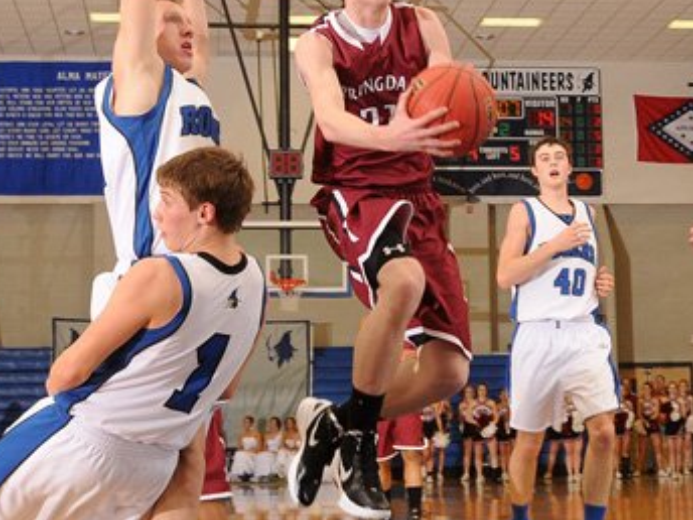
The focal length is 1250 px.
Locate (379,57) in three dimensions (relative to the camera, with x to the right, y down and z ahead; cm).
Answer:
(11, -68, 420)

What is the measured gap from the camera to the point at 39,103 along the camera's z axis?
18.6m

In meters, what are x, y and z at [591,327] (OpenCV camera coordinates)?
(1.25, 0.35, 6.38)

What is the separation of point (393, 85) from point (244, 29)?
13094 mm

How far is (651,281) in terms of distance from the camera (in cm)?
2064

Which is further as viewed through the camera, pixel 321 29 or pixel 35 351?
pixel 35 351

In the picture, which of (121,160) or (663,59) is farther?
(663,59)

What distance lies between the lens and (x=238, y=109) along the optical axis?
62.8ft

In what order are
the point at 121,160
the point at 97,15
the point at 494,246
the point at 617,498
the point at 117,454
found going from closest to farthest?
the point at 117,454 < the point at 121,160 < the point at 617,498 < the point at 97,15 < the point at 494,246

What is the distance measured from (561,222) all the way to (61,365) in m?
3.77

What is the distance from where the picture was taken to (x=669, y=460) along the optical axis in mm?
18425

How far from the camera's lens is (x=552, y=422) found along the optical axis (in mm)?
6297

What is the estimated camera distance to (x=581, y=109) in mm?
19576

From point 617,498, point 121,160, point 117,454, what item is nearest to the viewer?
point 117,454

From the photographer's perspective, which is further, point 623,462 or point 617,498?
point 623,462

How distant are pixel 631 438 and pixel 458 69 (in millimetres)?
16487

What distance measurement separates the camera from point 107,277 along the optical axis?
405 cm

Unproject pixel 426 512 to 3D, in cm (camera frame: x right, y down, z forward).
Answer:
(72, 228, 1117)

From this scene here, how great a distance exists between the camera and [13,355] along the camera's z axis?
62.1ft

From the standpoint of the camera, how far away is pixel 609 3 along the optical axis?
1708 cm

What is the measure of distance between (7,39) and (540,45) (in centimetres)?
791

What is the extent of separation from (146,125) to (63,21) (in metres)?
14.0

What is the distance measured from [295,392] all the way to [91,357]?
1522cm
